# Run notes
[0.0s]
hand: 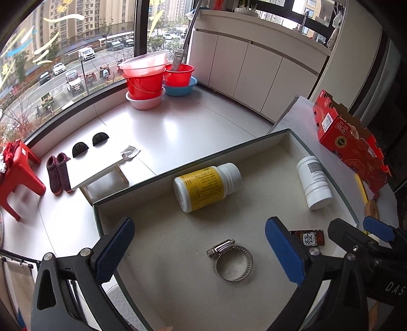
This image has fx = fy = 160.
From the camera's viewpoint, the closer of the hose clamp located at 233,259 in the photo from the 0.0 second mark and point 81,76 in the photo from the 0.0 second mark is the hose clamp located at 233,259 in the photo from the 0.0 second mark.
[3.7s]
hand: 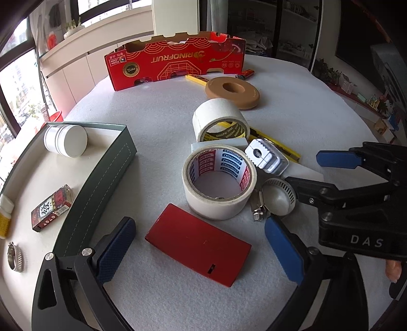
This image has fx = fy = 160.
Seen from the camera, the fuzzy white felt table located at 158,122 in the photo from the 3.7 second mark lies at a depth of 0.188 m.
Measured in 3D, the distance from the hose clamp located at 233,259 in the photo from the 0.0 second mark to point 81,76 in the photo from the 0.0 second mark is 1.442 m.
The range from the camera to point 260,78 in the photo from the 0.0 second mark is 0.993 m.
